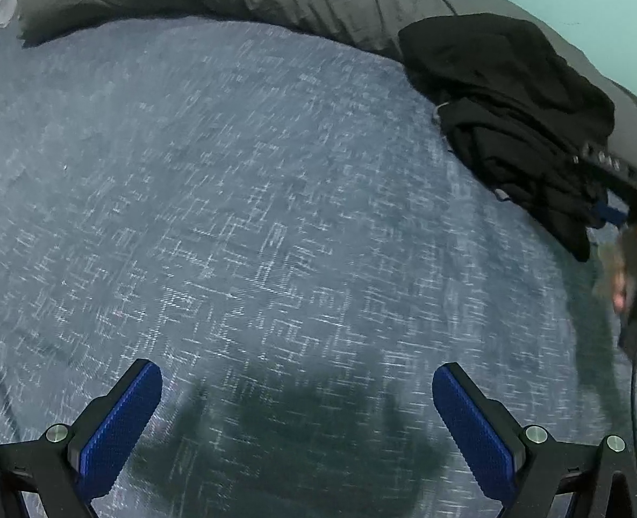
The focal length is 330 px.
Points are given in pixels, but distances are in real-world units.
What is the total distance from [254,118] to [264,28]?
0.219m

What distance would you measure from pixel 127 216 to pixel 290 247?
0.119 meters

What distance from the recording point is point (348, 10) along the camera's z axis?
0.365 meters

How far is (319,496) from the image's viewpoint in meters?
0.146

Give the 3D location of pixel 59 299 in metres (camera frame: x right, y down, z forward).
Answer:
(-0.164, 0.025, 0.162)

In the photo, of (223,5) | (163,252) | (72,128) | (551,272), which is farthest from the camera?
(223,5)

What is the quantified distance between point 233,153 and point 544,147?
1.126 feet

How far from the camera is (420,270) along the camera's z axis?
241 millimetres

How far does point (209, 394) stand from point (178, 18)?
0.508 metres

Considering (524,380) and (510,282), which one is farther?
(510,282)

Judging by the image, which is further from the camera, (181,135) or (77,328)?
(181,135)

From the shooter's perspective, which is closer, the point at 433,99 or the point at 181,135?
the point at 181,135

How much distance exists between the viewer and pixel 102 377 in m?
0.149

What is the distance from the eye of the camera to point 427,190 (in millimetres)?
291

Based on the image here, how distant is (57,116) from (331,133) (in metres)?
0.287

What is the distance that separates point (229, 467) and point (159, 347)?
0.255 ft

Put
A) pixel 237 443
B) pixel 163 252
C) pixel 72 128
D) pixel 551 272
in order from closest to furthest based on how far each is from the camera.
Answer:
pixel 237 443
pixel 163 252
pixel 72 128
pixel 551 272

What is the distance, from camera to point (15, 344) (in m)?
0.137

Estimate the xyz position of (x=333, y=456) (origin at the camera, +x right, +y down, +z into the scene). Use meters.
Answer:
(0.010, 0.109, 0.160)

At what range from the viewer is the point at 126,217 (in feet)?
0.670

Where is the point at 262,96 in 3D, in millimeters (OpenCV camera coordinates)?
(-55, -166, 304)

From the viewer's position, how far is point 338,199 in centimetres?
25.5

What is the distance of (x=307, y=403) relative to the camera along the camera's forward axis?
173 millimetres
